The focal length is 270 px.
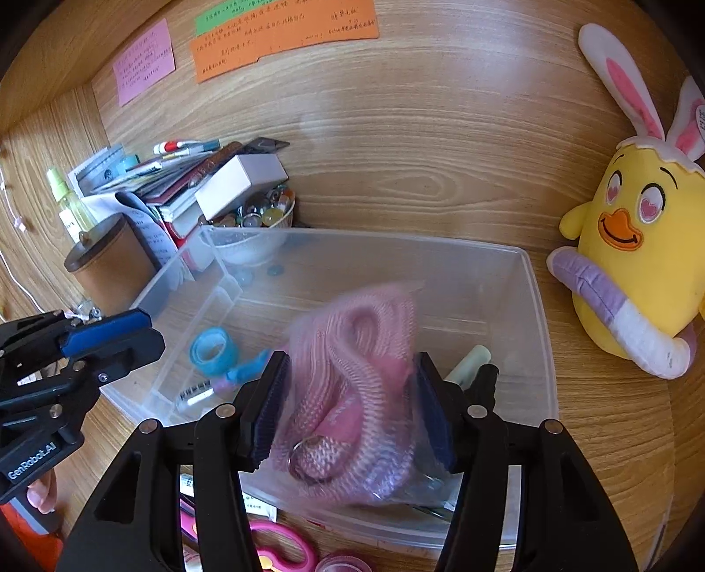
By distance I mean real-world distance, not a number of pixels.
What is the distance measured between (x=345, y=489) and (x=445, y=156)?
25.9 cm

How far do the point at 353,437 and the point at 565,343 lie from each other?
7.72 inches

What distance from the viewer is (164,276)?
0.176 meters

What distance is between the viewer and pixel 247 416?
73mm

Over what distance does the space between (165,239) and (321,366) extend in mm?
248

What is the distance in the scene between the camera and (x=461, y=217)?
0.843 ft

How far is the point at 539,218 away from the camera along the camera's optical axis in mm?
223

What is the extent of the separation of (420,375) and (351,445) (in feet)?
0.122

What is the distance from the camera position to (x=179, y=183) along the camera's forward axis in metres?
0.223

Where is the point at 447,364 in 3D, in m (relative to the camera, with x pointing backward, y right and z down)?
(-0.179, 0.070, 0.051)

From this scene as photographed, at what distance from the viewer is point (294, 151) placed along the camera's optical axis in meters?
0.257

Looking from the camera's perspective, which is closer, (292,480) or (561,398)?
(292,480)

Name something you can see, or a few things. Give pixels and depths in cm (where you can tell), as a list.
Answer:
- pale green tube [469, 359]: 16.0 cm
- clear plastic bin [535, 308]
- pink knitted pouch [357, 374]
- metal ring [308, 458]

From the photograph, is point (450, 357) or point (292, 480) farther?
point (450, 357)

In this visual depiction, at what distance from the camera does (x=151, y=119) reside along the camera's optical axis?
0.249 meters

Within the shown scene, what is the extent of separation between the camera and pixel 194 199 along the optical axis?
9.62 inches

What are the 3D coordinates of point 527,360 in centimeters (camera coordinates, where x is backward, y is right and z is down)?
(-11.6, 9.3, 3.5)

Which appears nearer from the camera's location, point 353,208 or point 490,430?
point 490,430
